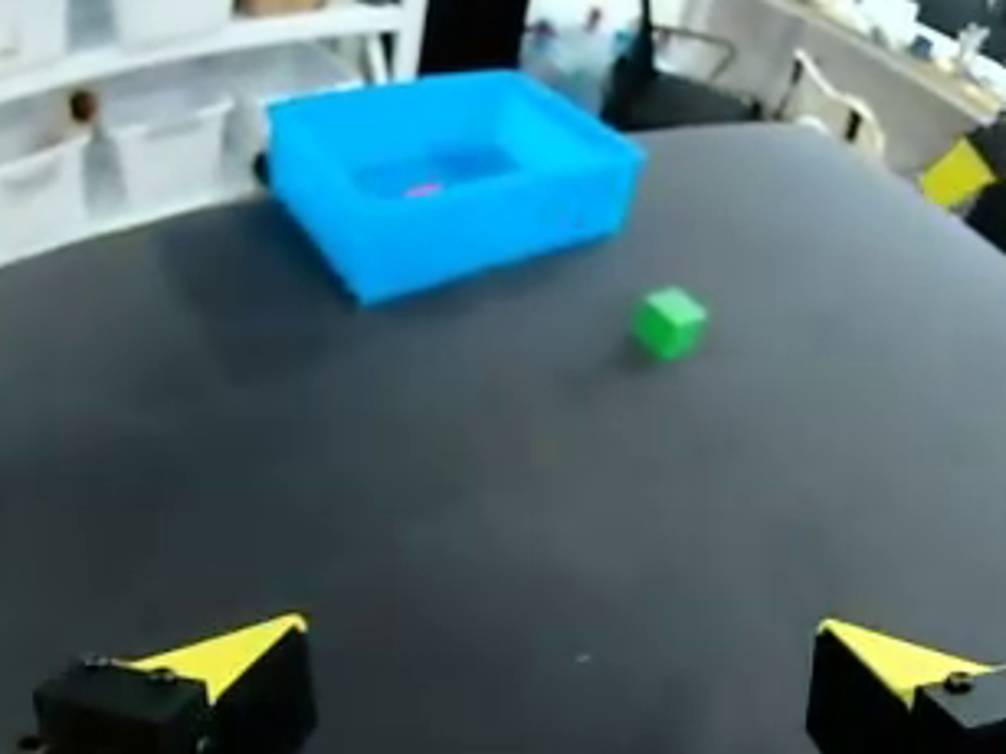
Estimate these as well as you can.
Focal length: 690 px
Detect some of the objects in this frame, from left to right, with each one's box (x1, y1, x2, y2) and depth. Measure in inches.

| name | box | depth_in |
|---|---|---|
| clear plastic storage box | [111, 98, 233, 210] | 51.7 |
| blue plastic bin | [269, 72, 646, 305] | 20.4 |
| green cube | [632, 285, 708, 361] | 16.4 |

